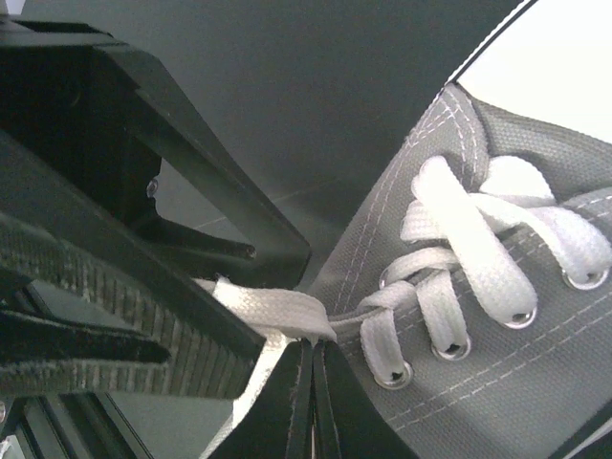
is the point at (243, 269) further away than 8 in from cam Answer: no
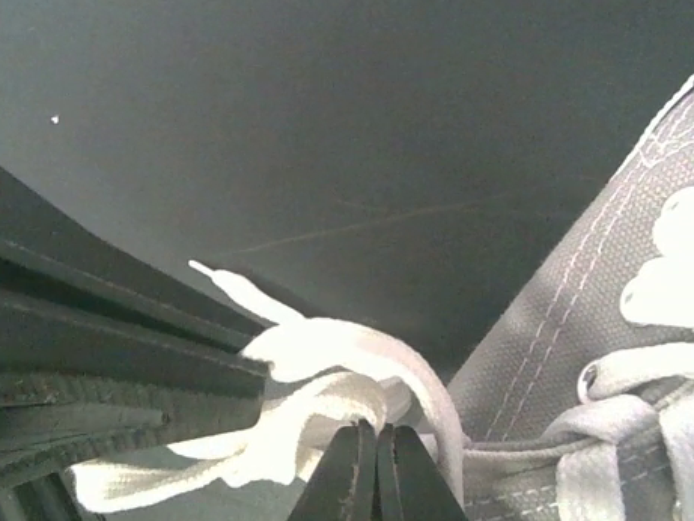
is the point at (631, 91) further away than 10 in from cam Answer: no
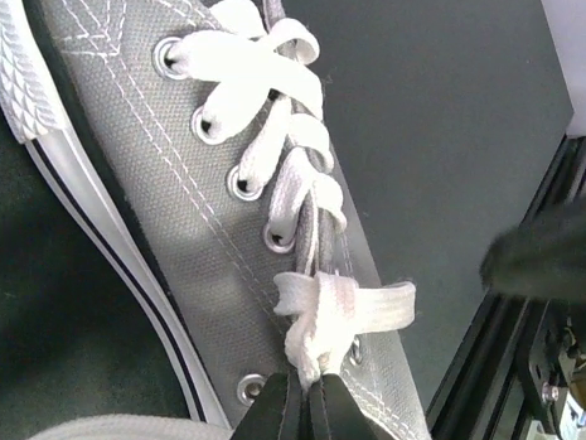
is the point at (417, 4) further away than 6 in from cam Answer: yes
